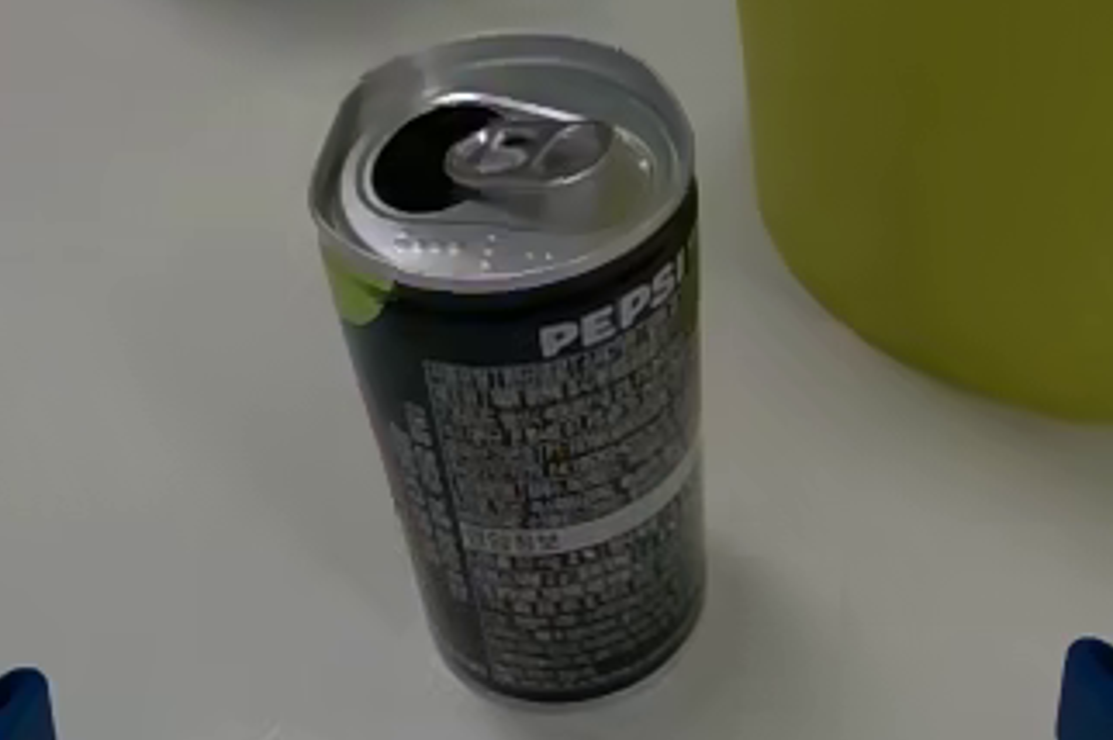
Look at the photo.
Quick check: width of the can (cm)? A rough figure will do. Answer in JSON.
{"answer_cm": 5}
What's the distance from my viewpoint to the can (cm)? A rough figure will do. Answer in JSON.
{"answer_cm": 17}
